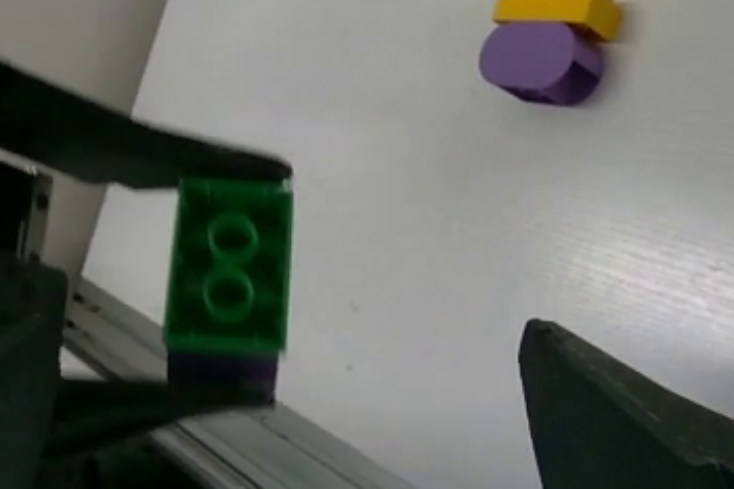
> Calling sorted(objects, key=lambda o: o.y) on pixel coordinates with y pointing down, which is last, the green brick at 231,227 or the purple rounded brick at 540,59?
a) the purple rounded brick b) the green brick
b
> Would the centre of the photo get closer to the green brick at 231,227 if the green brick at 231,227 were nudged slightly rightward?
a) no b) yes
b
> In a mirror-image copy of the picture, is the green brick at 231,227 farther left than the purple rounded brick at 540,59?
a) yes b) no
b
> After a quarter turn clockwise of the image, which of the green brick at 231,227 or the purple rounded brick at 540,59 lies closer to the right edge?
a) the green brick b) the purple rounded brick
b
